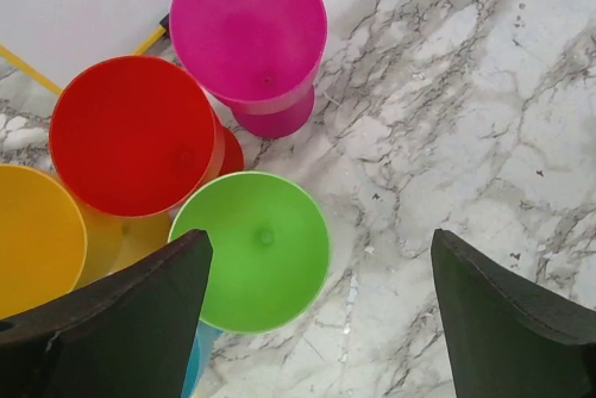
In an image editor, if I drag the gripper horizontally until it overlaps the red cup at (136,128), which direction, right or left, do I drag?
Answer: left
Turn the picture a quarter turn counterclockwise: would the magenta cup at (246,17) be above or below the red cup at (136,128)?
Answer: above
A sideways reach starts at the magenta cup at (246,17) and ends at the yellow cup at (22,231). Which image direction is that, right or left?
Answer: left
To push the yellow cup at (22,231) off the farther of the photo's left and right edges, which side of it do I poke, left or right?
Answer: left
